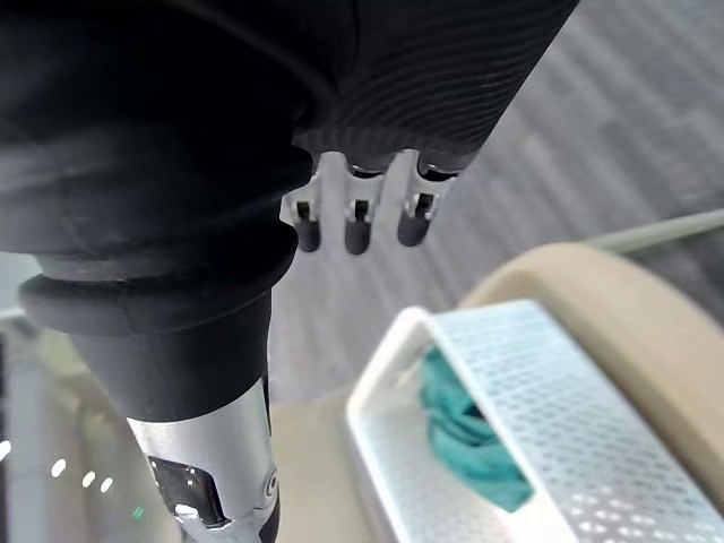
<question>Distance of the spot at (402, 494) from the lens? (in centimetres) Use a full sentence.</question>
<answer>The range from the camera to the spot at (402, 494) is 43.4 centimetres.</answer>
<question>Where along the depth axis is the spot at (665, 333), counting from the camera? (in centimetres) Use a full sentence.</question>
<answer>The distance between the lens and the spot at (665, 333) is 27.0 centimetres.</answer>
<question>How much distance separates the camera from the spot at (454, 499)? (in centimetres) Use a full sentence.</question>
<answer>From the viewpoint of this photo, the spot at (454, 499) is 42.8 centimetres away.</answer>
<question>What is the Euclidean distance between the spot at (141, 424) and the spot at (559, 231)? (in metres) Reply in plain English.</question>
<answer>Straight-line distance, the spot at (141, 424) to the spot at (559, 231): 0.867 metres.</answer>
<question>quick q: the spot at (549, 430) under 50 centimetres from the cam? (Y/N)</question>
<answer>Y.</answer>
